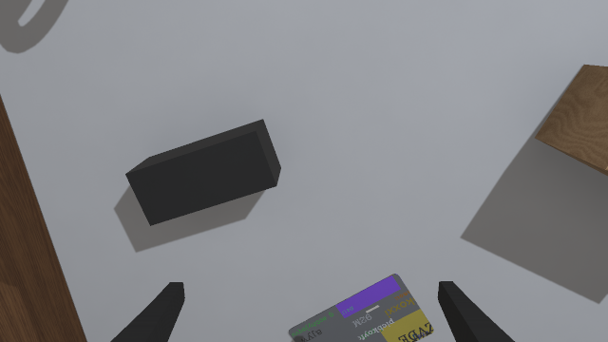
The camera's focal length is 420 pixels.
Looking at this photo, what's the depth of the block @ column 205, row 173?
22.3 centimeters
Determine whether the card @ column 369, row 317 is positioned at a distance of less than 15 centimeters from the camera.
nope
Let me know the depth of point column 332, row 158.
25.4 centimeters
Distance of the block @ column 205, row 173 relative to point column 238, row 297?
10.4 centimeters
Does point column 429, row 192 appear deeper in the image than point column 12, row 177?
nope
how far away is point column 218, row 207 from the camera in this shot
26.5 centimeters
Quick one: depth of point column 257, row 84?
24.1 centimeters
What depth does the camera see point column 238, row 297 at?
28.4 centimeters
